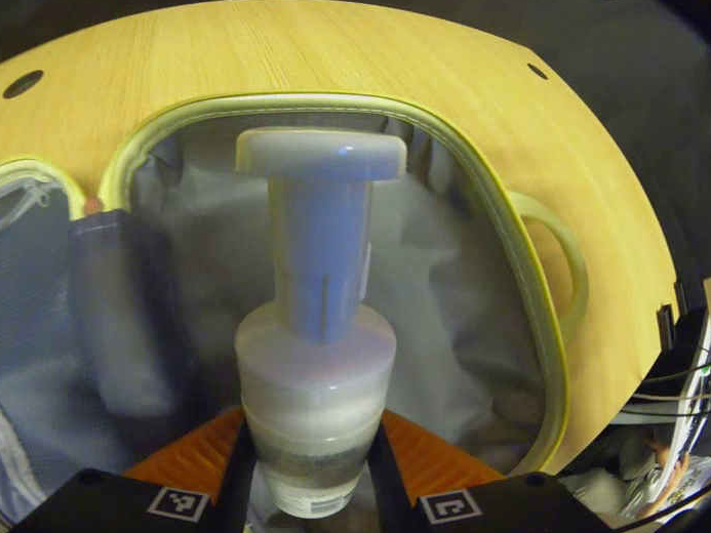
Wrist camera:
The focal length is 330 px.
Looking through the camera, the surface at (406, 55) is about 13.9 inches away.
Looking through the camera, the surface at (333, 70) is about 11.8 inches away.
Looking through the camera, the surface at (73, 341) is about 5.1 inches away.
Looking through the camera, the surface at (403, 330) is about 8.6 inches away.
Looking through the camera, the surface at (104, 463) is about 4.4 inches away.
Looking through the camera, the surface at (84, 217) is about 4.7 inches away.
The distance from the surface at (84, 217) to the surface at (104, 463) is 6.3 inches.
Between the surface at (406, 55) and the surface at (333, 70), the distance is 5.2 inches.
